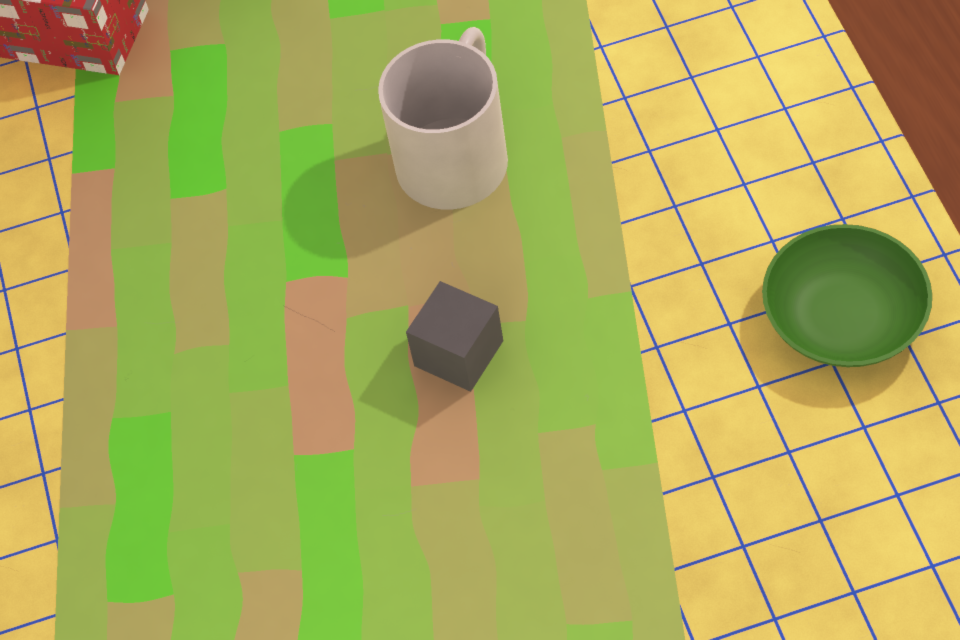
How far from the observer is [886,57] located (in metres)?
2.241

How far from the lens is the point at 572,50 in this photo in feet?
4.648

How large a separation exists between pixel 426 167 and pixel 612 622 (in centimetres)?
34.5

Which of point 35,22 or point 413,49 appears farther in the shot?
point 35,22

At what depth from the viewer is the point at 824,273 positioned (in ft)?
4.221

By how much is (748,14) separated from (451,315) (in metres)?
0.359

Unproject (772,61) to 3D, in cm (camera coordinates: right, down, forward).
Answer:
(21.6, -19.1, 139.4)

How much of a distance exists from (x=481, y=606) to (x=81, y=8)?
53.9 centimetres

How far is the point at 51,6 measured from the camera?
4.563 ft

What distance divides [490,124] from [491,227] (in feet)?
0.262

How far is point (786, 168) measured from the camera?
1.342m

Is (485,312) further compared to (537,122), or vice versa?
(537,122)

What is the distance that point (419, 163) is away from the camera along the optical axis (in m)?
1.310

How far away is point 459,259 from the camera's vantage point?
52.23 inches

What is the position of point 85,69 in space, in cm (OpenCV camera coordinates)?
(-30.2, -19.2, 145.0)

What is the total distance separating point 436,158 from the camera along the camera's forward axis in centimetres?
129.9
